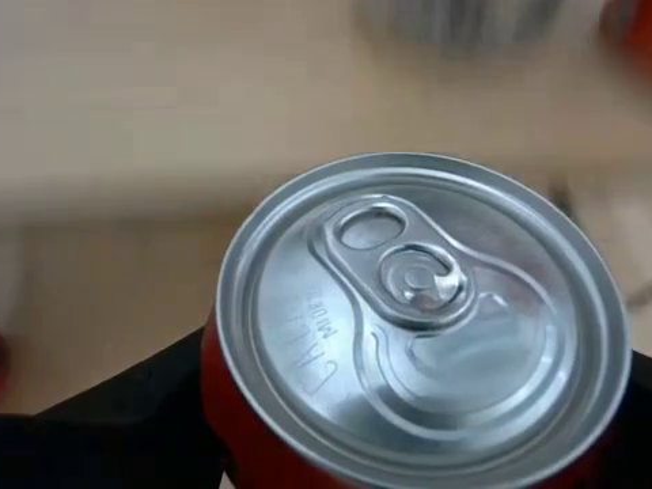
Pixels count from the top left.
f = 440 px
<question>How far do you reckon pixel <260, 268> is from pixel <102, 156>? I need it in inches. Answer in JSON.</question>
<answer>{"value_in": 10.5}</answer>
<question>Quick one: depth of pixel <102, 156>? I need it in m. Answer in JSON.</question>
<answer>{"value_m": 0.291}</answer>
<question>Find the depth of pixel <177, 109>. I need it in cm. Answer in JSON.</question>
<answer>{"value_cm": 31.2}</answer>
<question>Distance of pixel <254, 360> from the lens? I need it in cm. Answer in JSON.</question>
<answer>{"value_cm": 6.3}</answer>
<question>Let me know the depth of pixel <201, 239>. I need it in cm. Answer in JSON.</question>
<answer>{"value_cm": 26.2}</answer>
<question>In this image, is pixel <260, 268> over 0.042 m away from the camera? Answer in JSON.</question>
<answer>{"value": true}</answer>
